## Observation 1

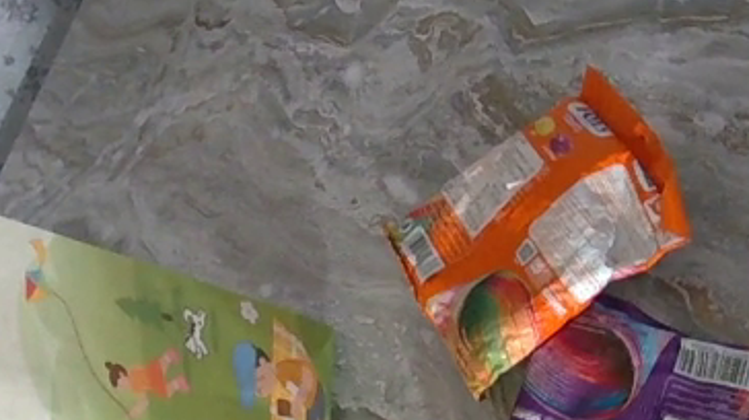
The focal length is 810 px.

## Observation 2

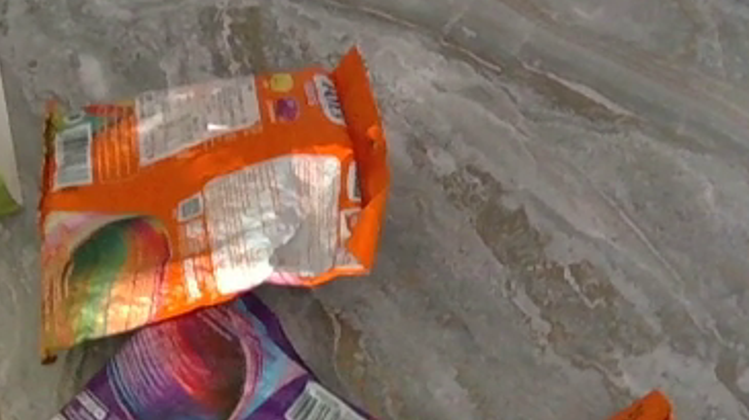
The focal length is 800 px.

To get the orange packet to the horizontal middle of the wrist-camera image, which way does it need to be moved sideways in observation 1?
left
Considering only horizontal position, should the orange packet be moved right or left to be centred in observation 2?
right
